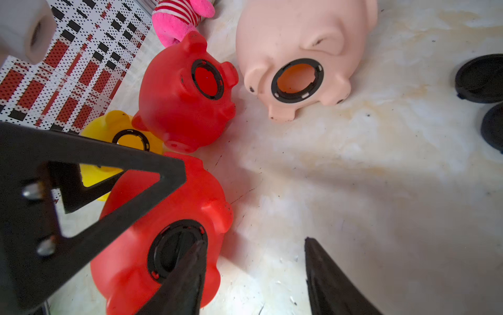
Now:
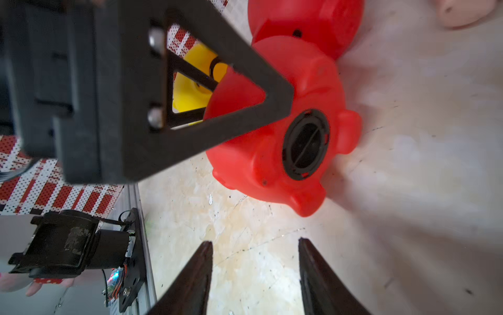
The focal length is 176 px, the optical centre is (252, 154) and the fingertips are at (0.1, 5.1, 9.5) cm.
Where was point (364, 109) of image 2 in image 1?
[245, 172]
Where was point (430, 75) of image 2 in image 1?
[276, 151]
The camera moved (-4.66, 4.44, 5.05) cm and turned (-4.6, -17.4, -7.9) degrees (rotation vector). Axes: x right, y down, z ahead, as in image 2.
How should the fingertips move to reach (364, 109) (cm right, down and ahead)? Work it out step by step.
Match in image 1: (245, 172)
Lens distortion: small
Corrected for the turn = (245, 172) rotated by (4.6, 17.4, 7.9) degrees = (298, 161)
Shift in x = 298 − 364 = -66 px
Pixels from centre = 298 − 252 = 46 px
Depth = (focal length × move right − pixels from centre × move ahead) / shift = (176 × (-4.66) − 46 × 5.05) / (-66) = (-820.16 − 232.3) / (-66) = -1052.46 / (-66) = 15.9 cm
Right of the camera ≈ 10.1 cm
Down from the camera ≈ -3.8 cm
Offset = (right, down, depth) − fingertips = (10.1, -3.8, 15.9) − (0.1, 5.1, 9.5) = (10.0, -8.9, 6.4) cm
Would the fingertips close on that exact spot? no
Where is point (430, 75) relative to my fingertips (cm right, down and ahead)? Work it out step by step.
Match in image 1: (276, 151)
Lens distortion: small
Corrected for the turn = (276, 151) rotated by (4.6, 17.4, 7.9) degrees = (336, 143)
Shift in x = 336 − 430 = -94 px
Pixels from centre = 336 − 252 = 84 px
Depth = (focal length × move right − pixels from centre × move ahead) / shift = (176 × (-4.66) − 84 × 5.05) / (-94) = (-820.16 − 424.2) / (-94) = -1244.36 / (-94) = 13.2 cm
Right of the camera ≈ 13.4 cm
Down from the camera ≈ -5.5 cm
Offset = (right, down, depth) − fingertips = (13.4, -5.5, 13.2) − (0.1, 5.1, 9.5) = (13.3, -10.6, 3.7) cm
Would the fingertips close on that exact spot? no
